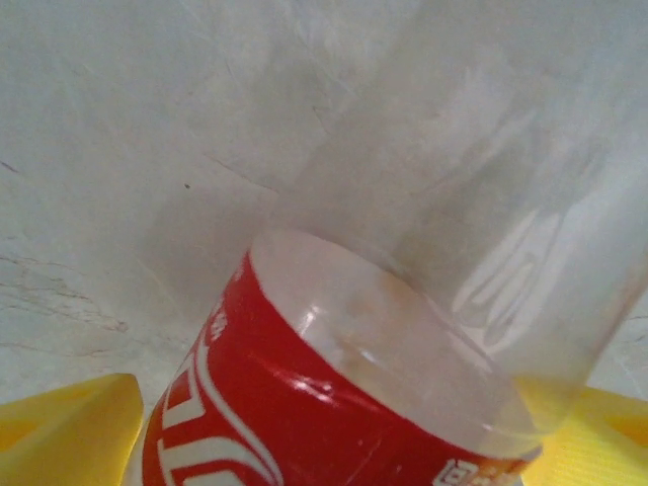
1. How far apart are the fingertips and the red label located at 255,410, in centimetres? Return JSON.
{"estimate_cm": 4.0}
